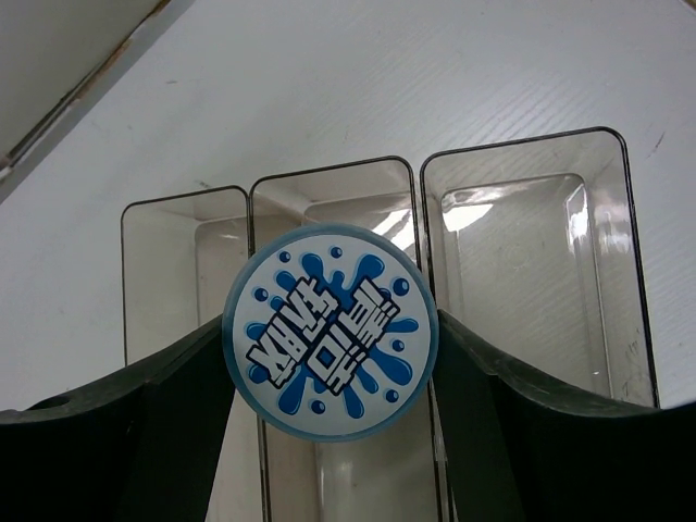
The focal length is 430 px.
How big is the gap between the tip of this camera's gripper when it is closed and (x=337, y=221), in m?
0.112

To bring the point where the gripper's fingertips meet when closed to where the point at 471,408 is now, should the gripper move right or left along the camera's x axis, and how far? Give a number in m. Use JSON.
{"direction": "right", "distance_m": 0.032}

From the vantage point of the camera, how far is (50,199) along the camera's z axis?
33.0 cm

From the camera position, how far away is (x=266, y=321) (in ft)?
0.401

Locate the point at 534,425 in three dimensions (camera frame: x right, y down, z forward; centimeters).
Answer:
(2.6, 2.3, 6.1)

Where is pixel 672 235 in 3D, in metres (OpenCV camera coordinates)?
(0.154, -0.014, 0.203)

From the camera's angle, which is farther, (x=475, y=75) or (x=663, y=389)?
(x=475, y=75)

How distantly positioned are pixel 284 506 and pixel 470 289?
6.05 inches

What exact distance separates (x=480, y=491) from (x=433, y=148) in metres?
0.190

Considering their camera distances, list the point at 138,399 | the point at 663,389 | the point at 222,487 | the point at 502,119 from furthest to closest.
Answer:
the point at 222,487 → the point at 502,119 → the point at 663,389 → the point at 138,399

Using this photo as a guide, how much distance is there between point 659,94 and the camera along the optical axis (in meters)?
0.210

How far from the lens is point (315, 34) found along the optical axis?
0.272m

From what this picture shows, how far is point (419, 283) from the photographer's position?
121 millimetres

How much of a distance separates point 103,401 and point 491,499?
0.073m

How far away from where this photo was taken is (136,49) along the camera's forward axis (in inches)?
12.76

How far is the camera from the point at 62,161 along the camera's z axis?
12.98 inches

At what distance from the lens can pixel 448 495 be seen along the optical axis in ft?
0.725

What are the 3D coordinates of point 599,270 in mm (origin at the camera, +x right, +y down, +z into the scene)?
(122, 3, 208)

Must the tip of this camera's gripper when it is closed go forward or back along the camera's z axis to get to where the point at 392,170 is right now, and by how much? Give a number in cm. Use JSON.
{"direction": "forward", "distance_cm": 6.0}

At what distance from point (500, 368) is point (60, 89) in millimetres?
398

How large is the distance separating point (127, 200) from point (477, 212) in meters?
0.241

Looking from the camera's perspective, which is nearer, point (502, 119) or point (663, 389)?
point (663, 389)

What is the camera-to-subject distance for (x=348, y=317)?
4.80 inches

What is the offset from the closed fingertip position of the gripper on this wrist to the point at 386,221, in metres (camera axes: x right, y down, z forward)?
(0.026, -0.043, 0.093)

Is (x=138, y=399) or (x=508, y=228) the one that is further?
(x=508, y=228)

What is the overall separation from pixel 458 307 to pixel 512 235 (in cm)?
4.7

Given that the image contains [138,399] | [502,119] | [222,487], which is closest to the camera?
[138,399]
